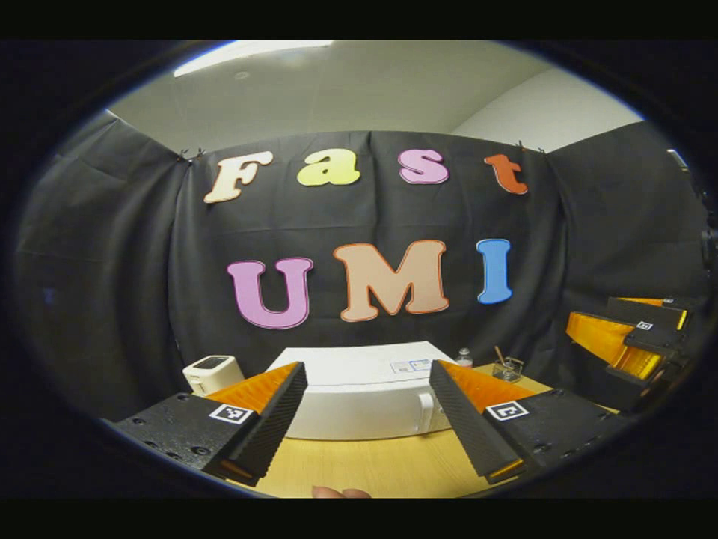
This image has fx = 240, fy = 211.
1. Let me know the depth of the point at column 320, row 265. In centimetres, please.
roughly 67.1 centimetres
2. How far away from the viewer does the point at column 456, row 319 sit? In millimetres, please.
roughly 658 millimetres
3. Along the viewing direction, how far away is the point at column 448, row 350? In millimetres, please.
roughly 654 millimetres
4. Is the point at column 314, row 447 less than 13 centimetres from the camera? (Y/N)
N
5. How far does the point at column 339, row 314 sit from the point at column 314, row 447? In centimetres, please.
roughly 41.6 centimetres
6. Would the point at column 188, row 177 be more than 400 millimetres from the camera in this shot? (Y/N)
Y
